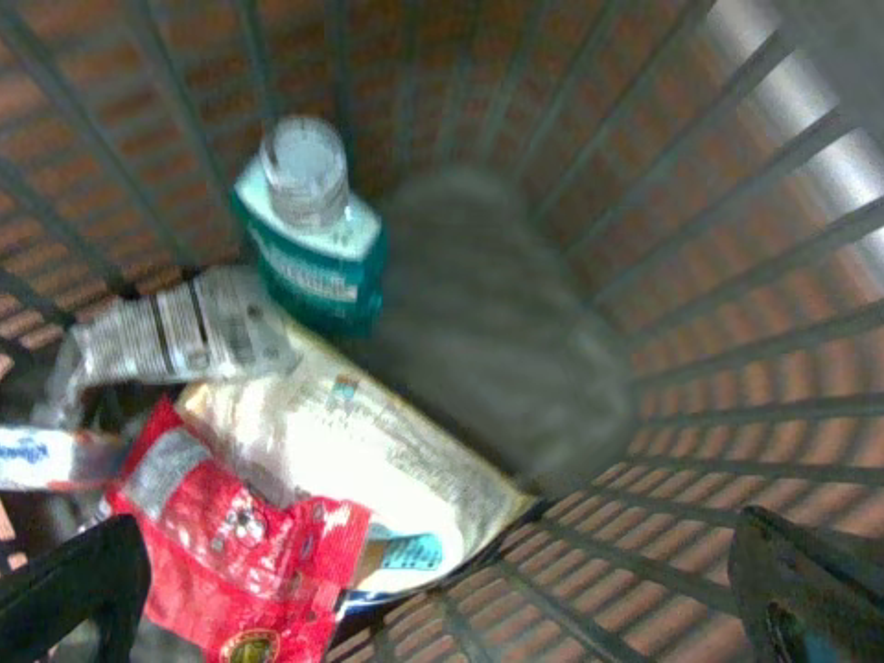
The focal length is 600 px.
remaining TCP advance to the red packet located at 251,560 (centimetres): 13
